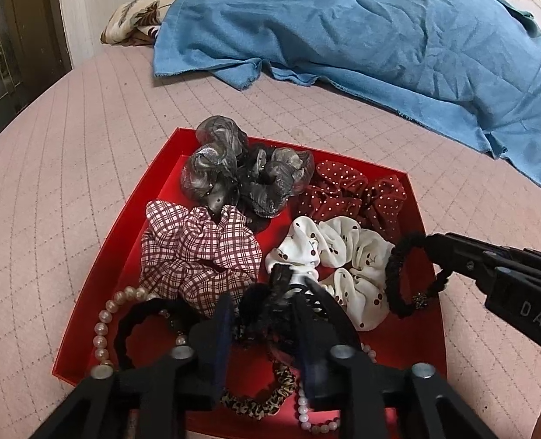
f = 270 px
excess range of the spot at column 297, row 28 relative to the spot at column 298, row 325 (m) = 0.279
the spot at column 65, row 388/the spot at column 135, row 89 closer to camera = spot at column 65, row 388
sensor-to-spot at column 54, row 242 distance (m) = 0.184
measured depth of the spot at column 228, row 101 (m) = 0.356
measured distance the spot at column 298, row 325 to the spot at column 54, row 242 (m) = 0.224
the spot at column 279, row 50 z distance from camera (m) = 0.418
